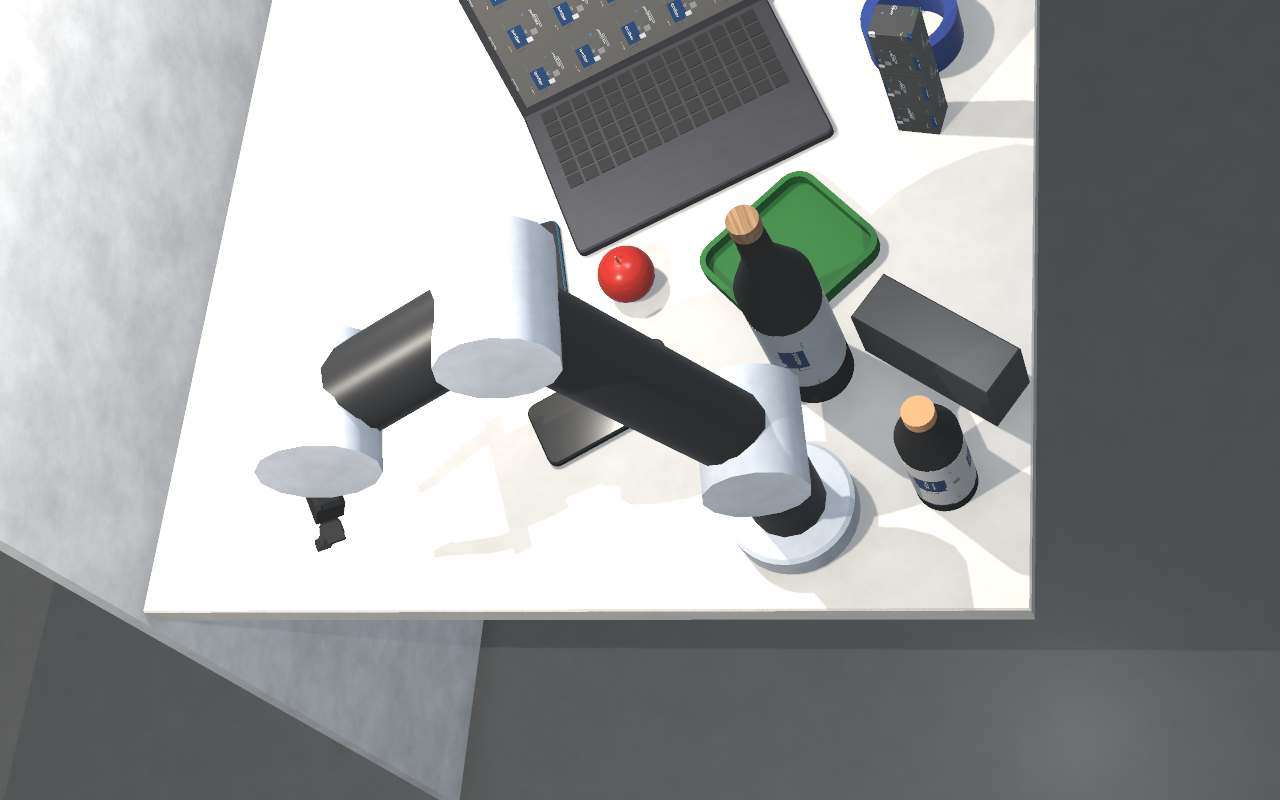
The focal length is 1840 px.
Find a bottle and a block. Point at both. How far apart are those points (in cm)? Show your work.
Bottle: pixel (788, 309), depth ≈ 165.5 cm
Block: pixel (941, 349), depth ≈ 172.0 cm
Gap across the image ≈ 15.2 cm
Depth gap = 172.0 - 165.5 = 6.5 cm
Total distance = √(gap across the image² + depth gap²) = √(15.2² + 6.5²) = 16.5 cm
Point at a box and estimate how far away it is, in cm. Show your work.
Location: (908, 68)
Opposite edges: (881, 76), (935, 61)
Apparent span = √((935 - 881)² + (76 - 61)²) = 56 px
True span ≈ 5.5 cm
Distance = focal length · true span / apparent span = 1840 · 5.5 / 56 = 180.7 cm
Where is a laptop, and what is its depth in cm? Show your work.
Location: (648, 101)
Opposite edges: (527, 126), (771, 9)
Apparent span = √((771 - 527)² + (126 - 9)²) = 271 px
True span ≈ 30.0 cm
Distance = focal length · true span / apparent span = 1840 · 30.0 / 271 = 203.7 cm
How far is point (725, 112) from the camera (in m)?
1.986
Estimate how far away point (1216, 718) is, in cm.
244.4
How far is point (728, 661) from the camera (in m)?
2.684
